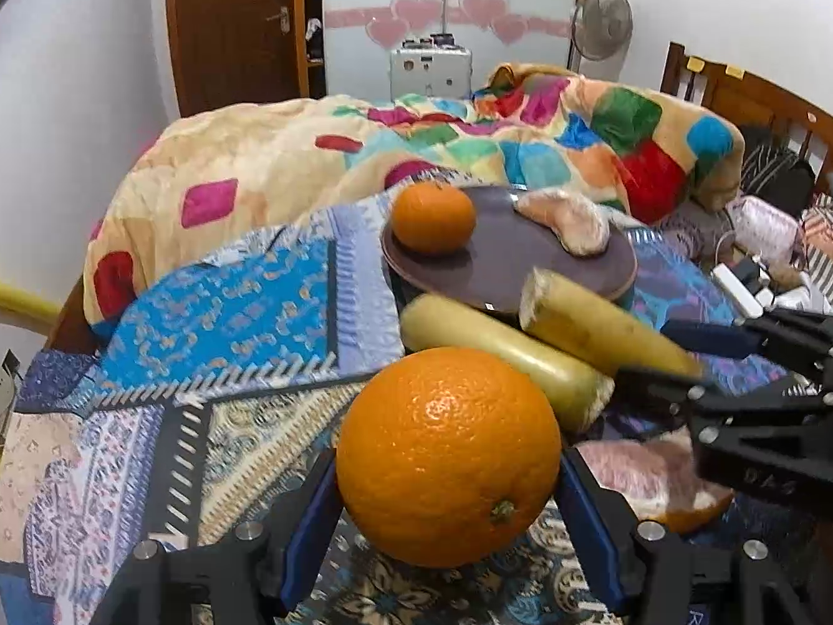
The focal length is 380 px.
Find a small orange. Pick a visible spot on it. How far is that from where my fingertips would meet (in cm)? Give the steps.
Where the fingertips would meet: at (450, 456), depth ~ 13.1 cm
Small orange: at (434, 217), depth ~ 25.0 cm
Forward = object depth - fingertip depth = 25.0 - 13.1 = 11.9 cm
Right of the fingertips ~ -1.1 cm
Down from the fingertips ~ -12.9 cm
Total distance = sqrt(forward**2 + right**2 + down**2) = sqrt(11.9**2 + (-1.1)**2 + (-12.9)**2) = 17.6 cm
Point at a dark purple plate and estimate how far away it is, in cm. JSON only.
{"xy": [486, 273], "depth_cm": 26.7}
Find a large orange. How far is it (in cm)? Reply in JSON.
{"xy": [448, 453], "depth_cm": 8.5}
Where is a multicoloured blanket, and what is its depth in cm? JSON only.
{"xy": [230, 171], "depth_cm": 46.6}
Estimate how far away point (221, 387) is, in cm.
19.9
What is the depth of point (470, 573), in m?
0.136
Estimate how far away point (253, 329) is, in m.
0.234
